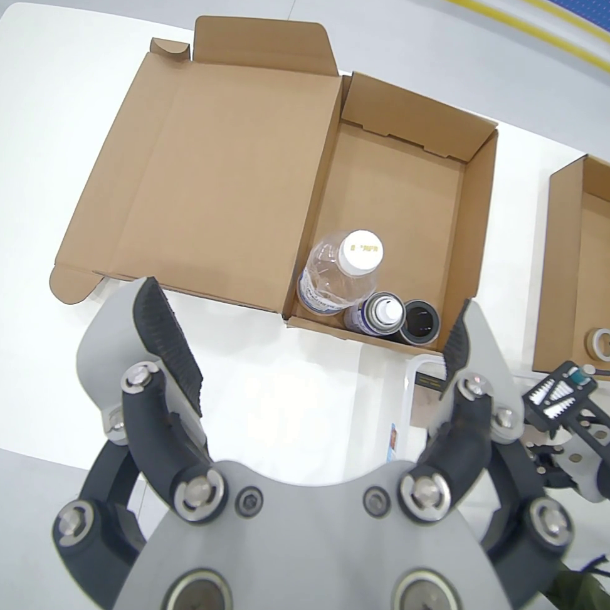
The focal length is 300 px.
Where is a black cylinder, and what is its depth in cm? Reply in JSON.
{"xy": [420, 326], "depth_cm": 33.4}
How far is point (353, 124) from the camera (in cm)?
43.0
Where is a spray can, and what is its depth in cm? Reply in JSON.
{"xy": [379, 314], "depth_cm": 29.8}
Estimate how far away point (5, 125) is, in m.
0.362
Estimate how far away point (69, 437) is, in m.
0.326
